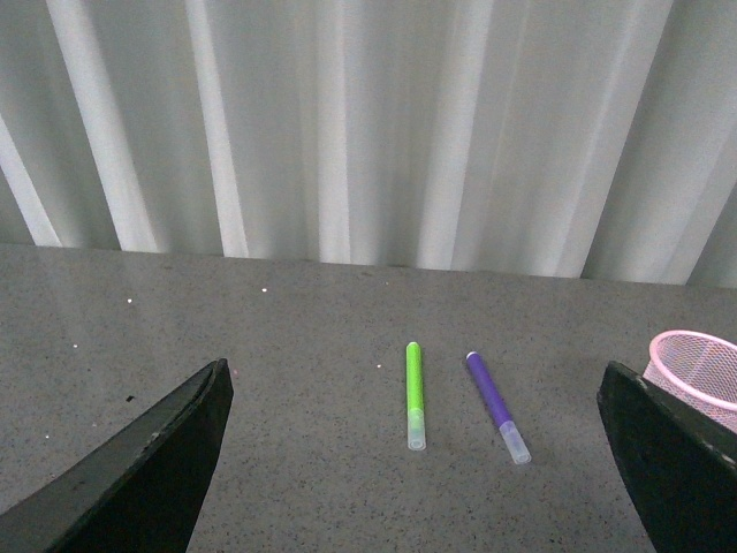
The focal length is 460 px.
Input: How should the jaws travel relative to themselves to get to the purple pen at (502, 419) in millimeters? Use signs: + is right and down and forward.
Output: +116, +253, +227
